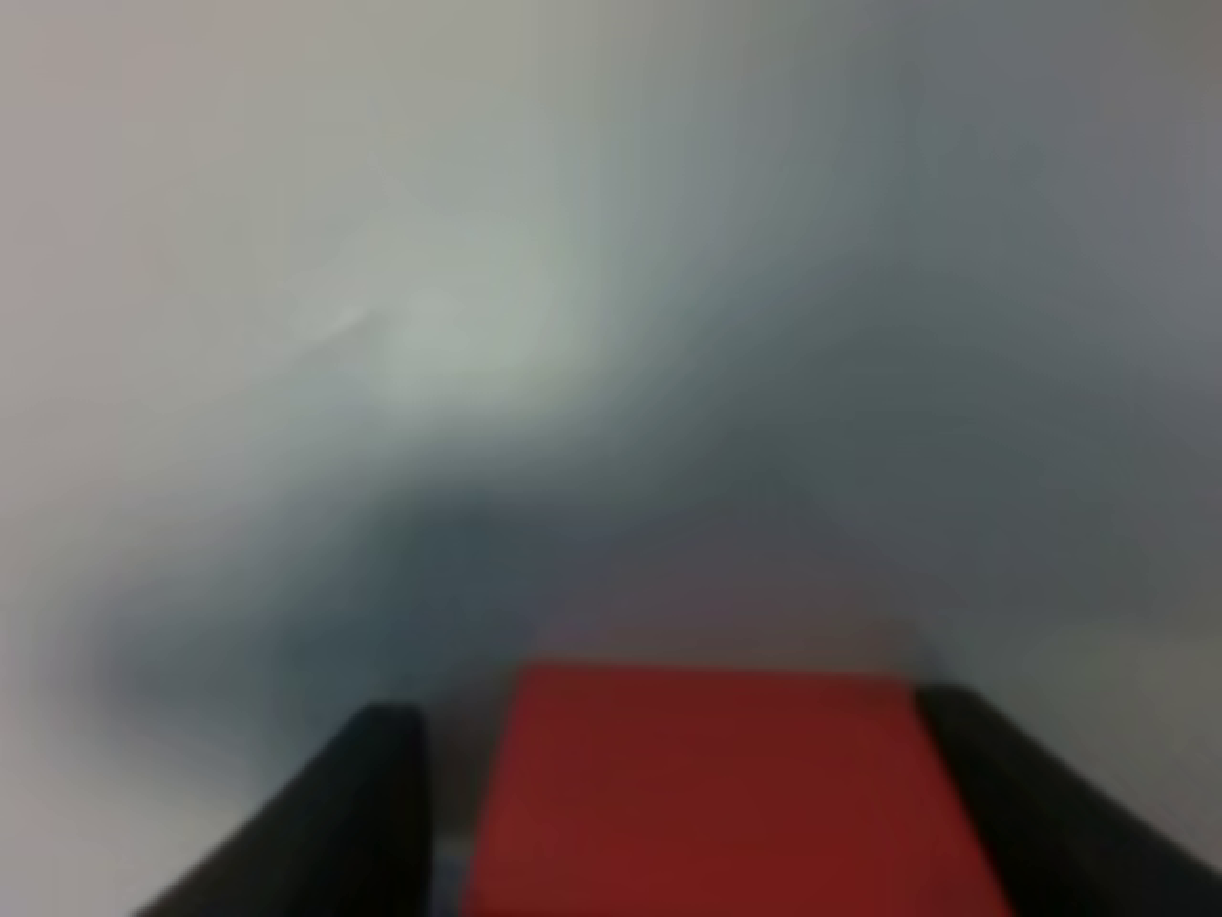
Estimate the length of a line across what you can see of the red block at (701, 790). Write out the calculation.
True size ≈ 3.8 cm
Opposite edges: (491, 790), (953, 790)
Size in the image = 953 - 491 = 462 px
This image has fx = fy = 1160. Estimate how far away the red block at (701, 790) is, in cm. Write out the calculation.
Depth = focal length * true size / size in the image = 1160 * 3.8 / 462 = 9.5 cm
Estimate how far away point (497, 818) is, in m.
0.093
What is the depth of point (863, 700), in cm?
11.3
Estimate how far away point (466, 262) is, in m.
0.110
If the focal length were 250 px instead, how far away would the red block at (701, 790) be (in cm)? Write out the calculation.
Depth = focal length * true size / size in the image = 250 * 3.8 / 462 = 2.1 cm
